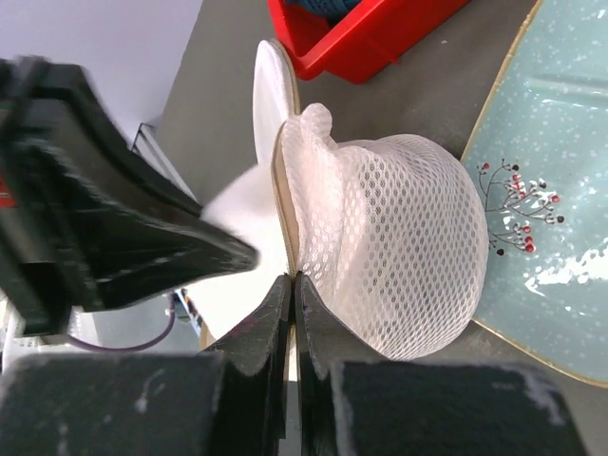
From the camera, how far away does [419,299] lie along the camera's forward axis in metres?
0.19

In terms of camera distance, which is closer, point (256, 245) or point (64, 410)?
point (64, 410)

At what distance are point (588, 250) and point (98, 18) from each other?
2.057ft

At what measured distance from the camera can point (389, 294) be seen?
17.7 cm

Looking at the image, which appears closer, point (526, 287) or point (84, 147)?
point (84, 147)

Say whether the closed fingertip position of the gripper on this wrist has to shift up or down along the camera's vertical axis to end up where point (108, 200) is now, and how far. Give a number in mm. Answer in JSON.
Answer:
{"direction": "up", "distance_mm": 31}

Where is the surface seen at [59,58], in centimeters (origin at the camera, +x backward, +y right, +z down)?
(-52.6, -34.9, -24.7)

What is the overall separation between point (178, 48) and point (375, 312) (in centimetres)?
58.0

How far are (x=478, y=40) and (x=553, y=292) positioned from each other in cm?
18.1

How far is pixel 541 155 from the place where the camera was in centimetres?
22.5

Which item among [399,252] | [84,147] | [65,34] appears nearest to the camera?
[84,147]

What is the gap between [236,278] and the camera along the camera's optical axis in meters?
0.21

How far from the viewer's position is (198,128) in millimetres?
525

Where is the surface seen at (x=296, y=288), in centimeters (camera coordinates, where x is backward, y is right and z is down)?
(-12.5, -0.2, 1.9)

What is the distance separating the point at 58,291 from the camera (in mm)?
159

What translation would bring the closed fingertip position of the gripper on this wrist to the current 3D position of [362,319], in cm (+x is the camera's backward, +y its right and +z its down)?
(-2.3, 3.1, 2.1)

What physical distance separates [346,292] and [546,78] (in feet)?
0.61

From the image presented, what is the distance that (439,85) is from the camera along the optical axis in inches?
11.14

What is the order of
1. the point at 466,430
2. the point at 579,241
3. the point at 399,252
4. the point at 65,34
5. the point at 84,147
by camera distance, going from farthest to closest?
the point at 65,34
the point at 579,241
the point at 399,252
the point at 84,147
the point at 466,430

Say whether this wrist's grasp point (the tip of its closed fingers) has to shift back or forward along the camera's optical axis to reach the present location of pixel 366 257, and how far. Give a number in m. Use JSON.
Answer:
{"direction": "forward", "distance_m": 0.018}

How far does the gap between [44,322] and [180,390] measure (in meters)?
0.16

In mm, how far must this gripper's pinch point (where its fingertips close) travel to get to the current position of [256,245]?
49

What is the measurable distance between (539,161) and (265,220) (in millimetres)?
173

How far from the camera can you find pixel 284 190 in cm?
15.1

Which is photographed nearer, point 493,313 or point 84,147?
point 84,147

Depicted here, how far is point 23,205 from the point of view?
120mm

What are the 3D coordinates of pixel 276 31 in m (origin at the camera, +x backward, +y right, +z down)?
(-0.298, -0.022, -0.161)
